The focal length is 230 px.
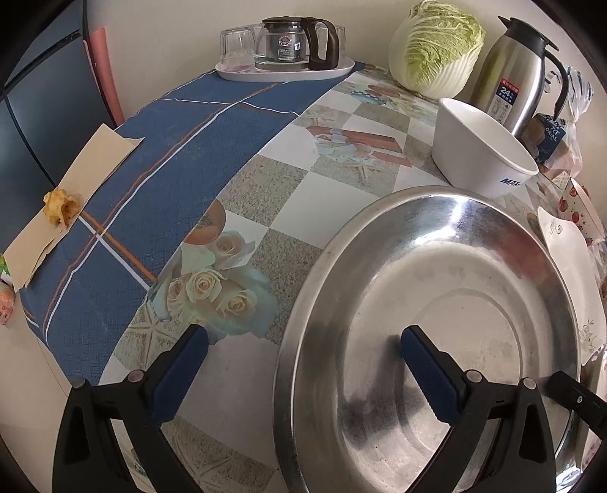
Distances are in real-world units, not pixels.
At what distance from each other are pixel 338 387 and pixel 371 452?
4.2 centimetres

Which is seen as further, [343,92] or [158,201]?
[343,92]

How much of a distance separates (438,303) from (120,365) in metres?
0.20

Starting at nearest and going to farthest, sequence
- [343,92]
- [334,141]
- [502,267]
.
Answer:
[502,267]
[334,141]
[343,92]

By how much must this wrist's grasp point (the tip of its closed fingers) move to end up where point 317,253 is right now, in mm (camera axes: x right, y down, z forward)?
(9, -39, 6)

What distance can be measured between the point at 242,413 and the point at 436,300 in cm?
12.5

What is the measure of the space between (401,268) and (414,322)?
3.4 centimetres

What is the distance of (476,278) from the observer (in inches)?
5.18

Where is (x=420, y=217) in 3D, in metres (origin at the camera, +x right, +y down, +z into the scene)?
(0.071, -0.026, 0.126)

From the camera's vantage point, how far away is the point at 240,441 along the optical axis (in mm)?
85

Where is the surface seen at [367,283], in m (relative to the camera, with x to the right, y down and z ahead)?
(0.036, 0.013, 0.127)

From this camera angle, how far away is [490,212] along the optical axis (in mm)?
122

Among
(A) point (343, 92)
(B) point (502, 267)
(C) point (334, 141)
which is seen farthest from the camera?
(A) point (343, 92)

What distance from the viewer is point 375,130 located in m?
0.21

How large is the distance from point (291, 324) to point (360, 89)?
13.55 inches

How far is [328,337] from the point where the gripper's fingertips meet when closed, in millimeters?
32

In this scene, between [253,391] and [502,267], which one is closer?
[253,391]

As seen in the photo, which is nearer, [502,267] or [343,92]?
[502,267]

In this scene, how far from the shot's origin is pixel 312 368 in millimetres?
87

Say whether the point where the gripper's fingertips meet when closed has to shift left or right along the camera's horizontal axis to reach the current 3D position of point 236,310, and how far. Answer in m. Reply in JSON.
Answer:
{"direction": "left", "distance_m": 0.035}

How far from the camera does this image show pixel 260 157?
177mm

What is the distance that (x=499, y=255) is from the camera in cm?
13.5

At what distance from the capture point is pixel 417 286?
0.419 feet

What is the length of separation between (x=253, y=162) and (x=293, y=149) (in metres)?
0.04

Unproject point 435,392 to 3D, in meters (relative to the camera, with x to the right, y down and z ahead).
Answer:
(0.052, 0.051, 0.069)

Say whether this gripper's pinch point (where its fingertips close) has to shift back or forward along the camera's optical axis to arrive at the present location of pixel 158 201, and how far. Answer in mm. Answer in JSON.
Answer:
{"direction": "forward", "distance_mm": 25}

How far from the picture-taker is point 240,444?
0.08 metres
